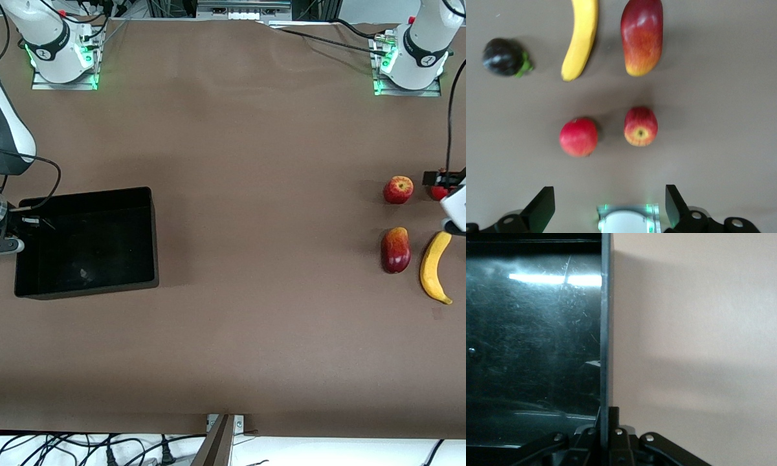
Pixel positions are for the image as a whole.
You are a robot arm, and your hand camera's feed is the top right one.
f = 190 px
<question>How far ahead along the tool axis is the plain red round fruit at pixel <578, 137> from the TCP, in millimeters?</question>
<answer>around 210 mm</answer>
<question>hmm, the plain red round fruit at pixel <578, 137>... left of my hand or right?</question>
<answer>left</answer>
